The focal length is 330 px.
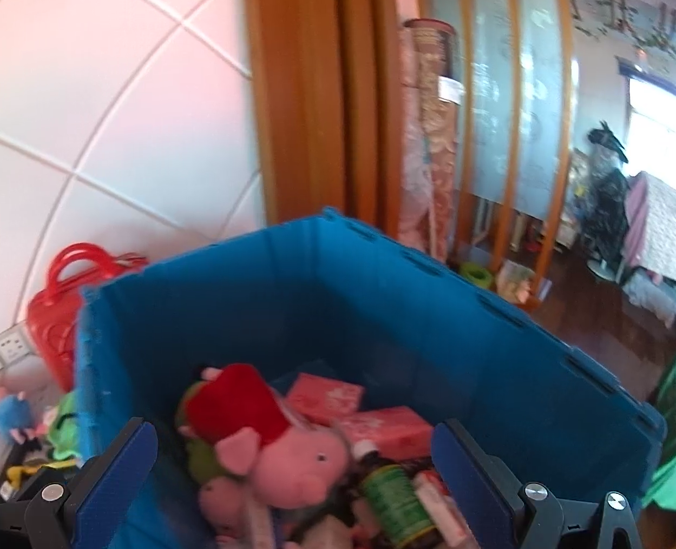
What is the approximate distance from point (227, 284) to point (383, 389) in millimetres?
300

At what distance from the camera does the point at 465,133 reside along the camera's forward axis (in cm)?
127.5

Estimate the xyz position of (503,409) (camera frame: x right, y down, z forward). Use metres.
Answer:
(0.195, 0.145, 0.327)

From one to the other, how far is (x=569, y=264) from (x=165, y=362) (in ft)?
12.07

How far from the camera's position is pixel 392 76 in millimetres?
889

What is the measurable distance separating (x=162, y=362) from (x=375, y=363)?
13.63 inches

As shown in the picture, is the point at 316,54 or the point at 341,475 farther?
the point at 316,54

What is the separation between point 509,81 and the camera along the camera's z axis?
3.556ft

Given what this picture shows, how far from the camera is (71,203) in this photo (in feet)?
1.74

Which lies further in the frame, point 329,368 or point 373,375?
point 329,368

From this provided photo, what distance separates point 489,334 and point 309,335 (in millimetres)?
371

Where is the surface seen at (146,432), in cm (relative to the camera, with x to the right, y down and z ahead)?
(-6.2, 5.1, 8.7)

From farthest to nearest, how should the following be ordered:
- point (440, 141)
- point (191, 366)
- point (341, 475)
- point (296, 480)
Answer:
1. point (440, 141)
2. point (191, 366)
3. point (341, 475)
4. point (296, 480)

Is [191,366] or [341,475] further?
[191,366]

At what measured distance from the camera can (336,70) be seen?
2.437 feet

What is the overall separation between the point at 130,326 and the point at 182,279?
0.350ft

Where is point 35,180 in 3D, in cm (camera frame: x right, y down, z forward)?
(-59.4, -22.6, 45.1)

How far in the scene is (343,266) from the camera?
531 millimetres

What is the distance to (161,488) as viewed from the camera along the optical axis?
24.2 centimetres

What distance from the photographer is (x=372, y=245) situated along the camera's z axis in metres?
0.47

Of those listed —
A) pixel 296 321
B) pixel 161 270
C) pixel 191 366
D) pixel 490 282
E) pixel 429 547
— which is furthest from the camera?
pixel 490 282

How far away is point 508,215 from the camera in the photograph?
1.29 metres

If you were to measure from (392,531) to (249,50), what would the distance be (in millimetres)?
908
